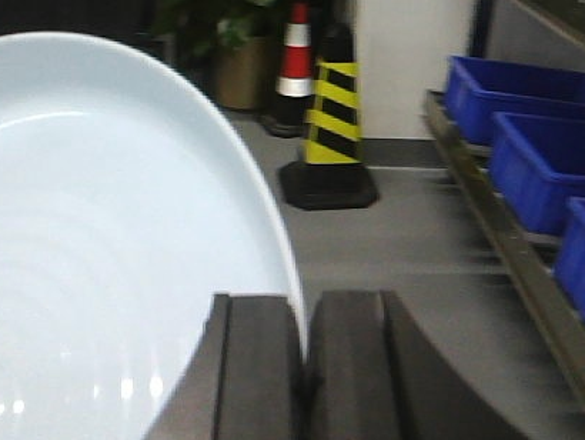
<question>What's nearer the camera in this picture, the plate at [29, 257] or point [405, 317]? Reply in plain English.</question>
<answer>Point [405, 317] is closer to the camera.</answer>
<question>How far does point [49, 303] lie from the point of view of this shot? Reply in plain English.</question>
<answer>0.198 m.</answer>
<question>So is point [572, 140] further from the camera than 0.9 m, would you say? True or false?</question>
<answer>True.</answer>
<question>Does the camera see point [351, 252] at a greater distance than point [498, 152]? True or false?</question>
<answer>True.</answer>
